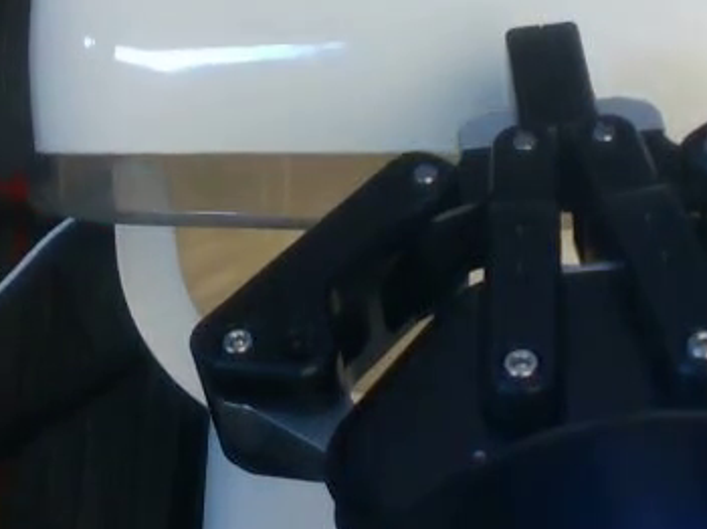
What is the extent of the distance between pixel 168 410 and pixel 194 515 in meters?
0.129

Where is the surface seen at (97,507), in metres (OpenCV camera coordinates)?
(-0.321, 0.306, 1.562)

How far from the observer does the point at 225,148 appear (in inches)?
11.40

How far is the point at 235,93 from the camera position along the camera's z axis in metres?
0.284

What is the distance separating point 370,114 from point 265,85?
0.025 m

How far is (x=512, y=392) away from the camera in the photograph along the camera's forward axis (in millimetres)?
140

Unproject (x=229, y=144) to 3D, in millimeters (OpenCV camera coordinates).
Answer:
(-29, -28, 289)

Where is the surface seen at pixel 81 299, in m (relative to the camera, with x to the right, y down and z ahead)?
(-0.328, 0.043, 1.496)

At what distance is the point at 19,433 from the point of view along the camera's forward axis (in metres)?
0.848

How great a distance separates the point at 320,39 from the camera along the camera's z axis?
280 mm

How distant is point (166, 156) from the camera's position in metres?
0.293

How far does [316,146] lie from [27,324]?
4.272 ft

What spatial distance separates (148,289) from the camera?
44.8cm

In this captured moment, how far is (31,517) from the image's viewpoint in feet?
5.227

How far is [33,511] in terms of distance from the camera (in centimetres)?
159.1
